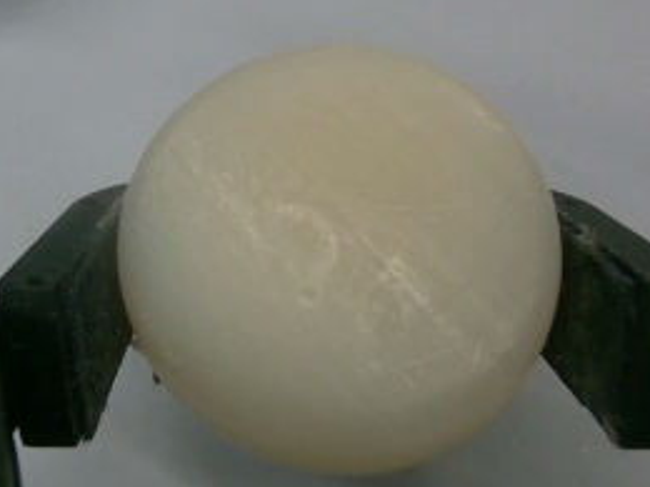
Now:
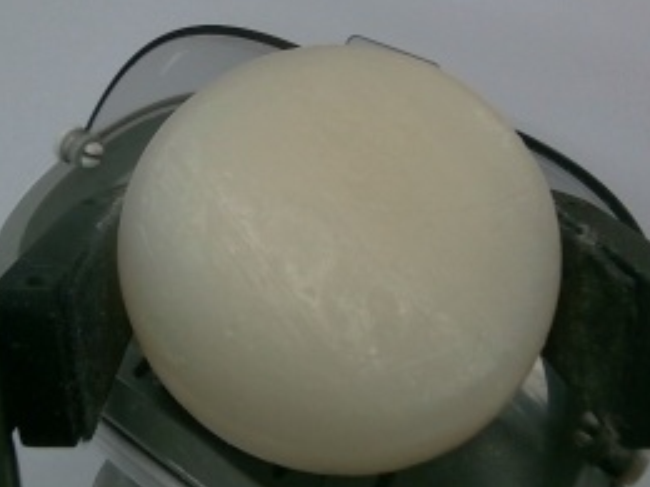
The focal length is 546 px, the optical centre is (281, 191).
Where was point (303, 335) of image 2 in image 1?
moved
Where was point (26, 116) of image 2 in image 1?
out of view
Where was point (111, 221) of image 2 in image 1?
on the gripper
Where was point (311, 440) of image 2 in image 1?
moved
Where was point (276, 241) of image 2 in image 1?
moved
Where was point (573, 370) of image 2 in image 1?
on the gripper
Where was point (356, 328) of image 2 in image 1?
moved
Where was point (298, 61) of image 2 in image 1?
moved
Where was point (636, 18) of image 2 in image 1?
out of view
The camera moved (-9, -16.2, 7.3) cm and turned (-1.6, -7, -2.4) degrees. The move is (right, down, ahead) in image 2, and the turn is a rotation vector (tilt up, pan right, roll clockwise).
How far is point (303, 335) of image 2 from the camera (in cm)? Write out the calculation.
In image 1: it moved, so can't triangulate
Estimated depth: about 6.7 cm
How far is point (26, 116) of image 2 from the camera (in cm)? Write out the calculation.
In image 1: out of view, so can't triangulate
Estimated depth: about 20.3 cm
